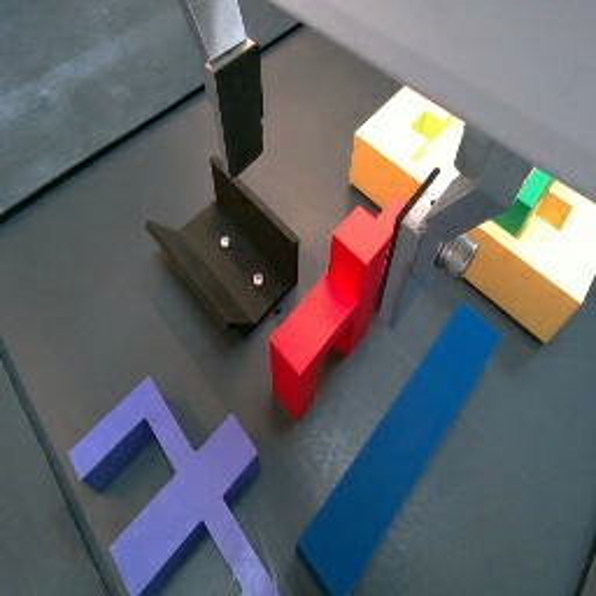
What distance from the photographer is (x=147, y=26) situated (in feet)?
1.484

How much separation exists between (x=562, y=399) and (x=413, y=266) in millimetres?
273

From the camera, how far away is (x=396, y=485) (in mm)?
242

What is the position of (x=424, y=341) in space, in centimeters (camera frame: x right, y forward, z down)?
(12.2, 33.1, 3.0)

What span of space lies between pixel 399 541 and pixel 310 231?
0.758 ft

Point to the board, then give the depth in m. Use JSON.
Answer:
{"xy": [385, 159], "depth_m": 0.361}

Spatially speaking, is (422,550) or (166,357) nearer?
(422,550)

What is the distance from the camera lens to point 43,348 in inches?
12.80

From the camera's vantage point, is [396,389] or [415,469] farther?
[396,389]

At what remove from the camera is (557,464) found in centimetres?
28.4

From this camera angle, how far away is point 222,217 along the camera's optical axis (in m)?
0.386

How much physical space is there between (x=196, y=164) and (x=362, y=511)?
0.337 metres

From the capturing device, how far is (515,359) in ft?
1.060

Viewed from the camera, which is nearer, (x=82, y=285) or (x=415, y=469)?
(x=415, y=469)

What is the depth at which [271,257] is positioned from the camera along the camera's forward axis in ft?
1.171

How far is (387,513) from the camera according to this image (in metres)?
0.234

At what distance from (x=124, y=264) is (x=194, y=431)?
15.8cm

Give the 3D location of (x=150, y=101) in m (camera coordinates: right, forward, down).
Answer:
(-0.179, 0.457, -0.187)
